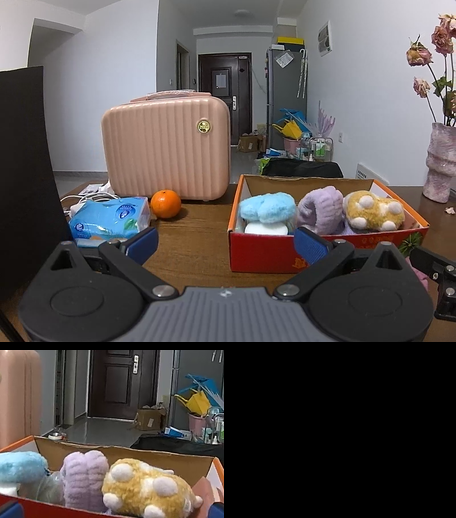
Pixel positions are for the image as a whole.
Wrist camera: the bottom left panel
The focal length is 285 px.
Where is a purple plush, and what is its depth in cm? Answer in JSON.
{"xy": [83, 477], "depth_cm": 32.9}
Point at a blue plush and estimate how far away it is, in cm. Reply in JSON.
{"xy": [15, 467], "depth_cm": 31.8}
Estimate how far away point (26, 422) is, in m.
0.55
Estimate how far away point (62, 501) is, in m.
0.39
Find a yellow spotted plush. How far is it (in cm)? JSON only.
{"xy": [146, 490], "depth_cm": 27.8}
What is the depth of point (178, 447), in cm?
125.6
